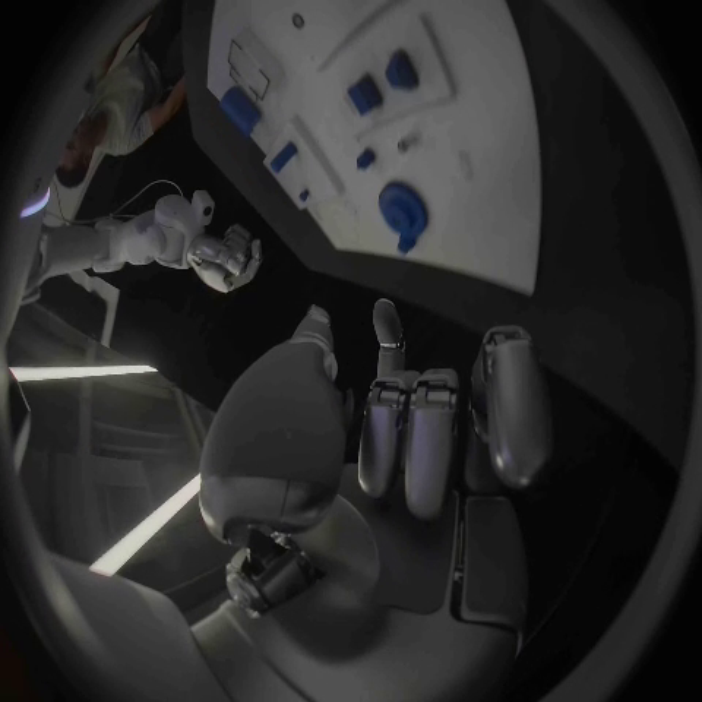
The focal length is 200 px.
**Question:** depth of the spot at [483, 206]
No need to be exact.
**Answer:** 133 mm.

**Question:** Figure out the depth difference between the point at [325, 139] and the closer point at [419, 145]
No need to be exact.
**Answer:** 53 mm.

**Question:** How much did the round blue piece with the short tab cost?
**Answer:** The photo can't show its price.

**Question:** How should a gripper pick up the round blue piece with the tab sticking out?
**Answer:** Grip it gently by opposite sides of its round part and lift it straight up, keeping clear of the nearby pieces.

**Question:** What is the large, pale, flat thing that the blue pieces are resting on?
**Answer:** A white table

